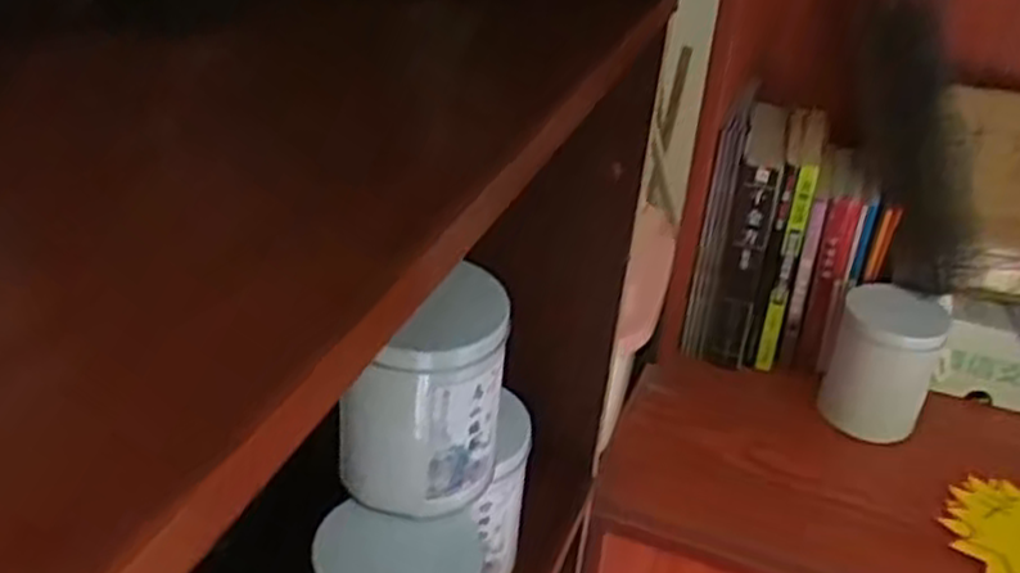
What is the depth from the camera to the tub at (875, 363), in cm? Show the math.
Edge pixels: (905, 289), (855, 439)
Real size across the line of sight ~ 14.3 cm
Size in pixels = sqrt((905 - 855)**2 + (439 - 289)**2) = 158 px
Focal length ~ 980 px
Depth = focal length * real size / size in pixels = 980 * 14.3 / 158 = 88.7 cm
